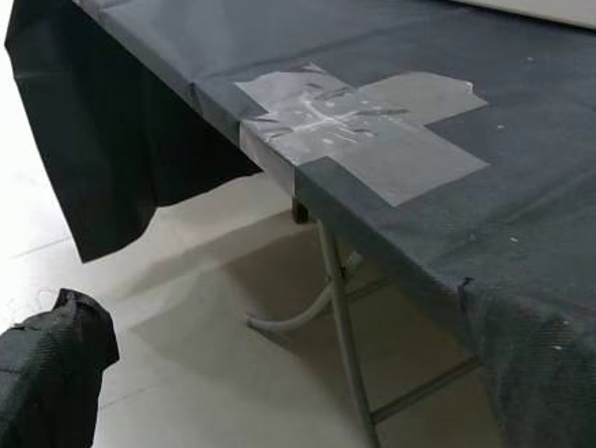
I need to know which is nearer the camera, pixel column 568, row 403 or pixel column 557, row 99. Pixel column 568, row 403.
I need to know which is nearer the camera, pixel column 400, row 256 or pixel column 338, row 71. Pixel column 400, row 256.
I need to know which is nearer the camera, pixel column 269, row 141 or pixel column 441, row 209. Pixel column 441, row 209.
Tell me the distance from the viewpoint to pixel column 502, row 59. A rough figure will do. 354 millimetres.
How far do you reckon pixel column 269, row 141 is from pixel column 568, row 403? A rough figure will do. 220 millimetres.
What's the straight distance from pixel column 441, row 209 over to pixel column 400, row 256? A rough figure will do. 30 millimetres.
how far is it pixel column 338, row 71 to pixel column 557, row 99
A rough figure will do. 121 millimetres.
